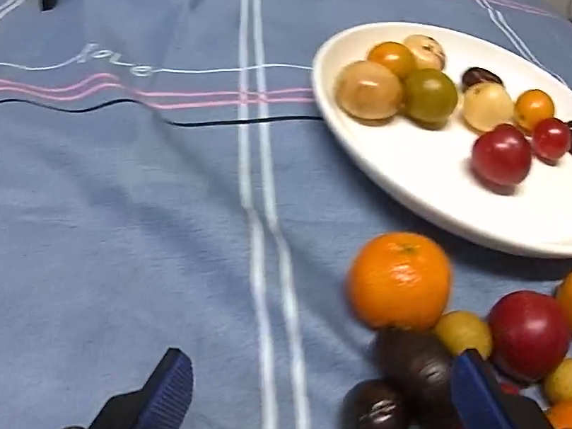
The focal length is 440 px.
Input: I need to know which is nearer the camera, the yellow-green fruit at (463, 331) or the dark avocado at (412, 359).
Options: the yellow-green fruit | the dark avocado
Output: the dark avocado
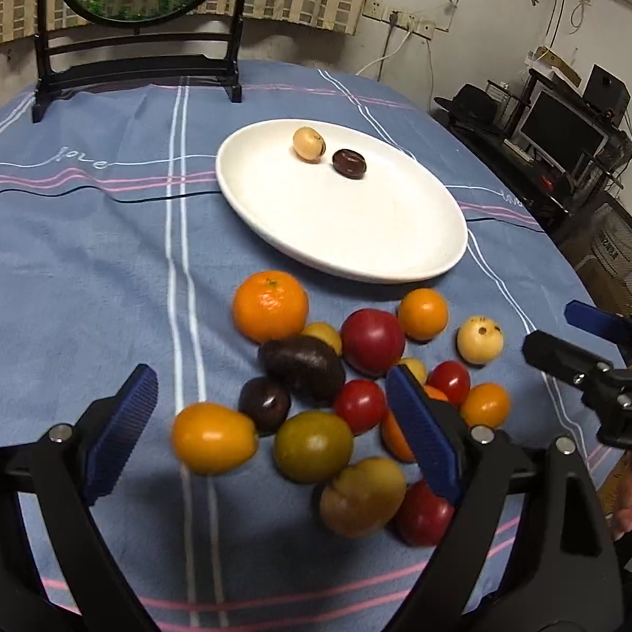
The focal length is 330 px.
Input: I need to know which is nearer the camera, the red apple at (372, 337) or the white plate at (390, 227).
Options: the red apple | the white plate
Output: the red apple
